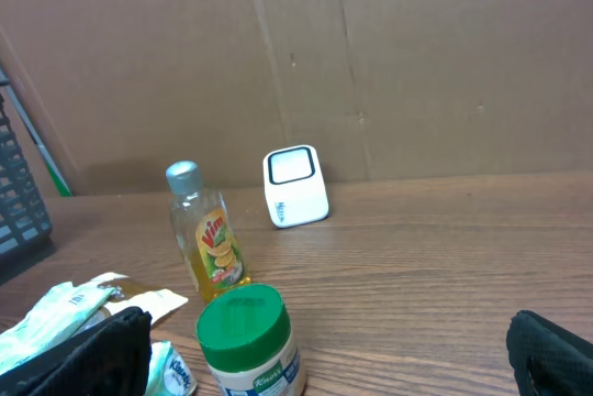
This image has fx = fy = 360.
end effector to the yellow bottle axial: 24.5 cm
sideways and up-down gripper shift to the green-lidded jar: left 6.6 cm, down 11.8 cm
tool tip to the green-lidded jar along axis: 11.5 cm
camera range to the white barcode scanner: 53.5 cm
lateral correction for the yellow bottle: left
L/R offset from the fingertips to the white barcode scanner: left 7.0 cm
